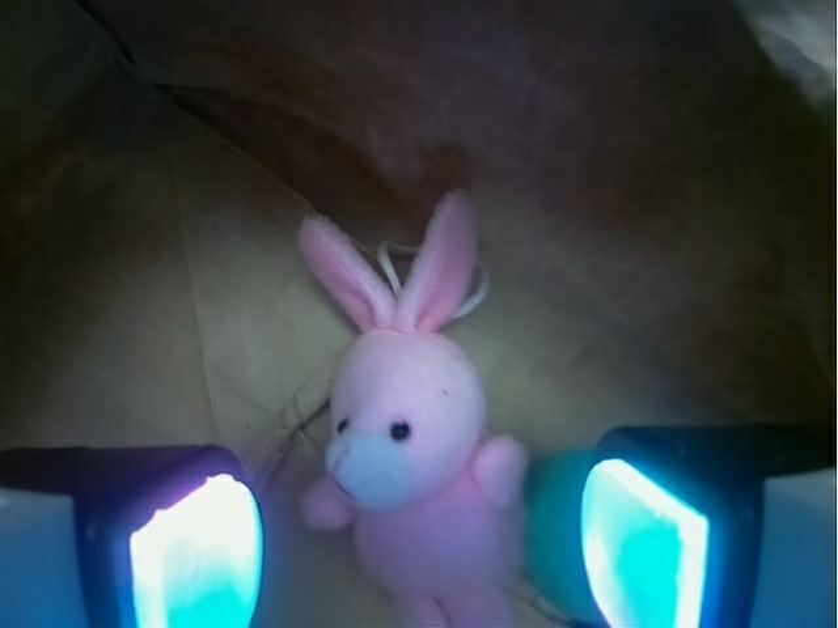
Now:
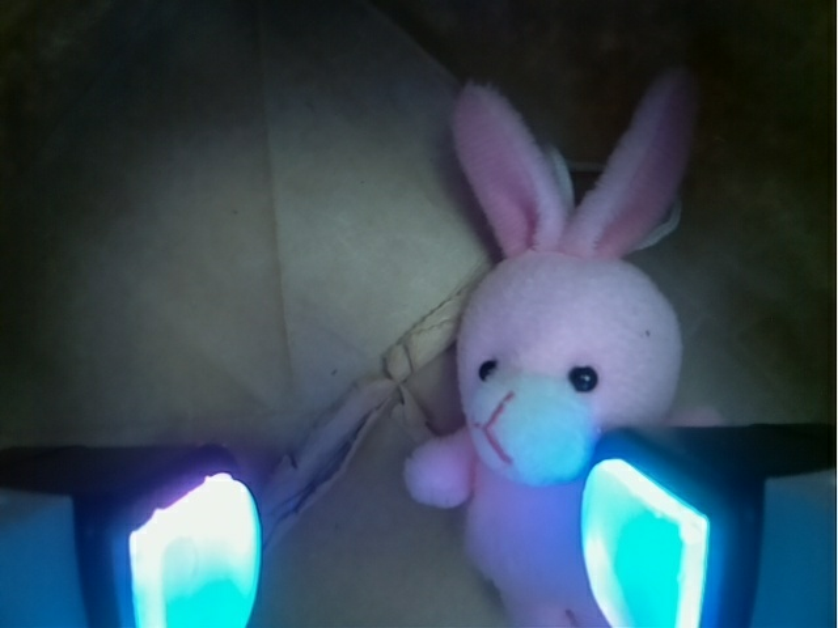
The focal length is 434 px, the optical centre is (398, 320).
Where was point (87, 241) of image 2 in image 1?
[60, 344]
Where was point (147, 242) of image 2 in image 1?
[103, 342]
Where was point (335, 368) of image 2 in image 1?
[248, 422]
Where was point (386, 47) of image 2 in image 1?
[268, 182]
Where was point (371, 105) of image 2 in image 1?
[260, 225]
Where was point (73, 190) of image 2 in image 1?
[48, 307]
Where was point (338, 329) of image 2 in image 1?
[248, 392]
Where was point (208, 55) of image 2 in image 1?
[140, 201]
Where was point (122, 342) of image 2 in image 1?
[89, 417]
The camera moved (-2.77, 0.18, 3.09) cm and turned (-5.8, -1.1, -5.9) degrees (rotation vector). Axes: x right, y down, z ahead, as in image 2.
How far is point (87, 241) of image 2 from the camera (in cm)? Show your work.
Match in image 1: (60, 344)
Lens distortion: too large to triangulate
Estimated depth ≈ 8.5 cm
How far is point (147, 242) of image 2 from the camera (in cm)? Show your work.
Match in image 1: (103, 342)
Lens distortion: too large to triangulate
Estimated depth ≈ 8.6 cm
